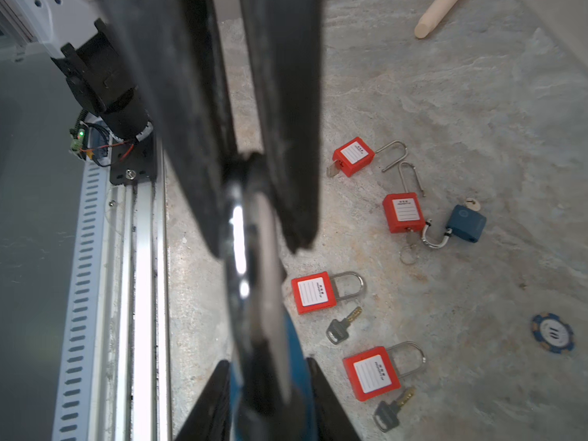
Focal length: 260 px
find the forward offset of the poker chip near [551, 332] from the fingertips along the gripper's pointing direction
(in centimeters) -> 14.6 centimeters forward.
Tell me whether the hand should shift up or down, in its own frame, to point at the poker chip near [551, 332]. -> For pointing at the poker chip near [551, 332], the required vertical shift in the end effector's frame is down.
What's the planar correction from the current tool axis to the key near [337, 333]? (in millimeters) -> The alignment correction needed for the key near [337, 333] in the gripper's frame is 93 millimeters right and 157 millimeters down.
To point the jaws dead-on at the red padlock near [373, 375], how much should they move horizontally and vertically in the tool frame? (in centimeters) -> It's 12.1 centimeters right and 16.6 centimeters down in the gripper's frame.
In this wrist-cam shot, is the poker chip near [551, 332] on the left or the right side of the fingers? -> That's right.
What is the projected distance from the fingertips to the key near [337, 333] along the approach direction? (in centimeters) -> 15.9 centimeters more.
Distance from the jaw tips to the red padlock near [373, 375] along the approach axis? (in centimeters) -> 11.6 centimeters along the approach axis.
